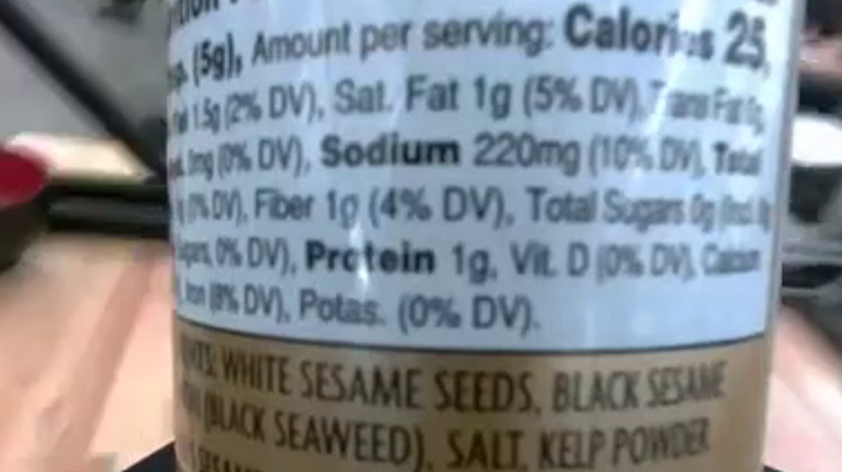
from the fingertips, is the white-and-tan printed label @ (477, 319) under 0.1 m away yes
